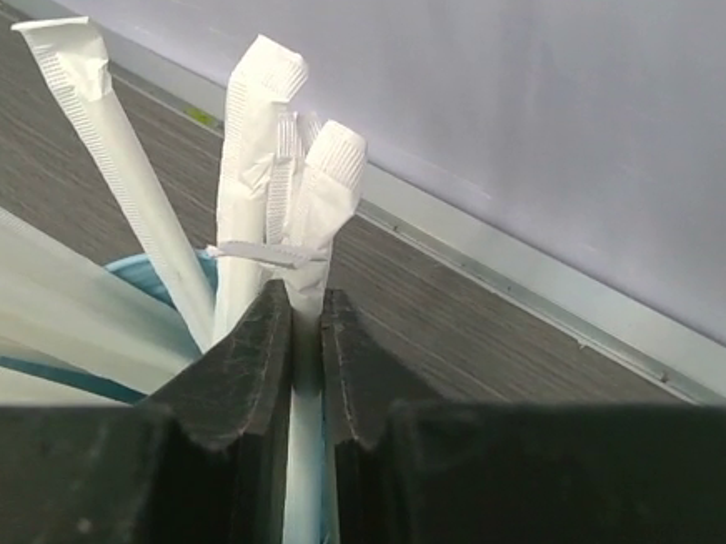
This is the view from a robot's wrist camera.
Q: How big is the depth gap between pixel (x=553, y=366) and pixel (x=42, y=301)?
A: 14 cm
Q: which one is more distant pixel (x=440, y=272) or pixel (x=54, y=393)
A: pixel (x=440, y=272)
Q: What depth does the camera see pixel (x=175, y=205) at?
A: 37 cm
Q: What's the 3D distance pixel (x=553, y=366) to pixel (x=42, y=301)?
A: 21 cm
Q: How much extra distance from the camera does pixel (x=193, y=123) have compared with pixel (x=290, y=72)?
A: 27 cm
